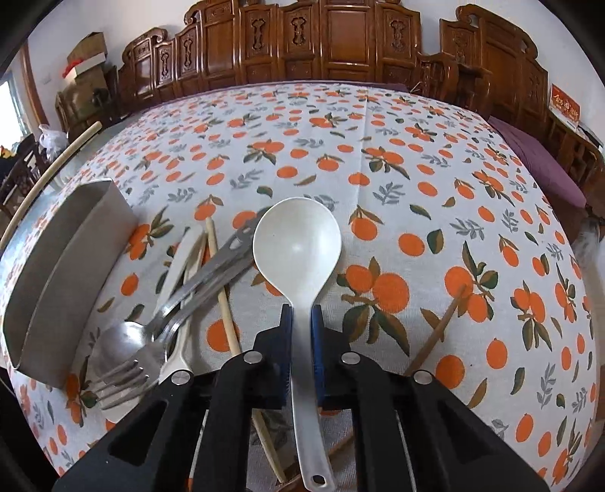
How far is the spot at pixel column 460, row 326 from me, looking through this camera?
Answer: That's 4.7 in.
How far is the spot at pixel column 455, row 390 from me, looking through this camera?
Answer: That's 3.8 in.
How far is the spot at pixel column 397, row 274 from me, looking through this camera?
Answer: That's 5.7 in.
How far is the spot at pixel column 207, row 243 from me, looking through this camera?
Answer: That's 6.8 in.
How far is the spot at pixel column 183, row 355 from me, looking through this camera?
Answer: That's 4.3 in.
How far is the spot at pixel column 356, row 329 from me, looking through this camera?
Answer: That's 5.0 in.
